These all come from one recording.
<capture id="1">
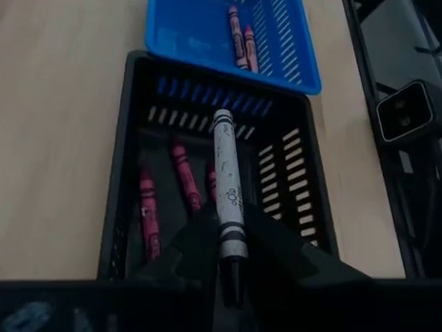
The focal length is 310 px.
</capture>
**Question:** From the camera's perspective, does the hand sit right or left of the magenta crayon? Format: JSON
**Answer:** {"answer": "right"}

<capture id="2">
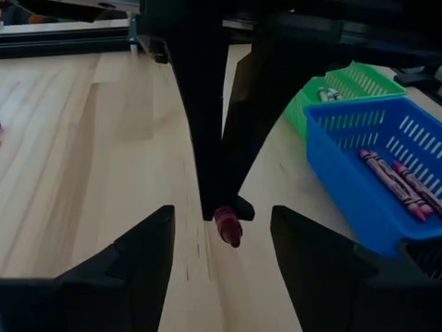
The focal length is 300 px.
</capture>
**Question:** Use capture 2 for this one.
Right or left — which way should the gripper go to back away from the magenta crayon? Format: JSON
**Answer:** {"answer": "left"}

